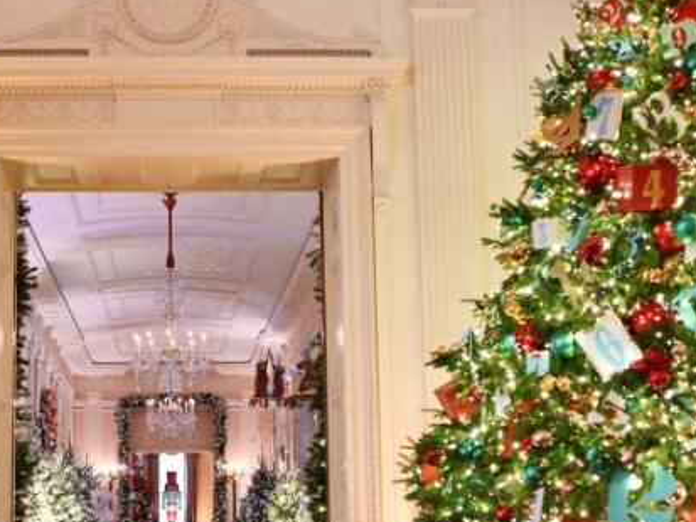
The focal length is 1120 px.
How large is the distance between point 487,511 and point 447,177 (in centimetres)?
236

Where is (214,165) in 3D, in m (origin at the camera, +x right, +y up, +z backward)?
(-0.83, 0.59, -6.91)

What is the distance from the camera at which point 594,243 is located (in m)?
4.83

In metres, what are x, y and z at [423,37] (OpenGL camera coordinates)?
(0.44, 1.34, -6.96)

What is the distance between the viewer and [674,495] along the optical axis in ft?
15.2

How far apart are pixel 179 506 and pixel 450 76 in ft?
69.2

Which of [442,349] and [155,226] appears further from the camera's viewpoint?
[155,226]

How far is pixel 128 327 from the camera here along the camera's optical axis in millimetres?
20532

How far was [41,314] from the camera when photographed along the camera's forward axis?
18.1 m

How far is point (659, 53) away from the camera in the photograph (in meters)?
5.05

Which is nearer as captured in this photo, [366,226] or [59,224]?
[366,226]

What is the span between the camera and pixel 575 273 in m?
4.92

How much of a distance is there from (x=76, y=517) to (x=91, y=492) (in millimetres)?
4761

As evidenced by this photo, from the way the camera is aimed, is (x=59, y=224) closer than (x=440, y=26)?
No

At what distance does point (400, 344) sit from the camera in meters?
6.61

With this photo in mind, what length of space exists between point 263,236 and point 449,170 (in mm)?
7623

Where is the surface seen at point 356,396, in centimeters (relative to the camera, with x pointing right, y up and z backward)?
(4, -79, -656)

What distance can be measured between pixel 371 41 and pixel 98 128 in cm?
173

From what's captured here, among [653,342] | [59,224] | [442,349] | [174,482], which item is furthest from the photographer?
[174,482]

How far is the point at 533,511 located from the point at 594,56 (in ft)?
6.61

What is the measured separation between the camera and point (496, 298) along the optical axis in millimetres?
5248

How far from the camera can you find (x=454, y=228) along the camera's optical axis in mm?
6722

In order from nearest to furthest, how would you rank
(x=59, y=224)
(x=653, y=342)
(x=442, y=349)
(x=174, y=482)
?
1. (x=653, y=342)
2. (x=442, y=349)
3. (x=59, y=224)
4. (x=174, y=482)
